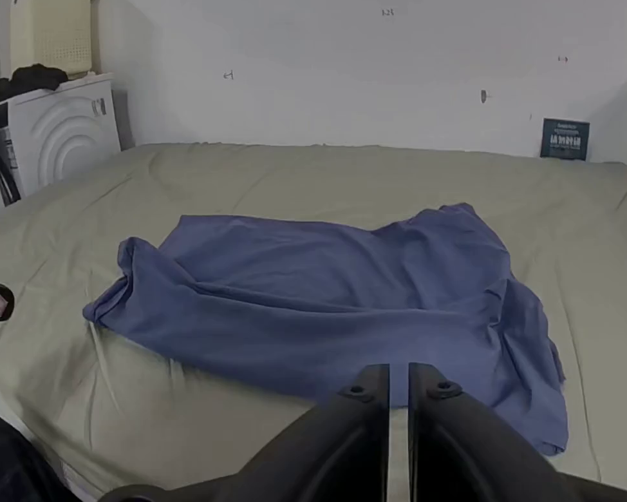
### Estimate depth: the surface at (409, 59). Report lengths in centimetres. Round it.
~109 cm

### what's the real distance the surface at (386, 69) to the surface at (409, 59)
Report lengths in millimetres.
~86 mm

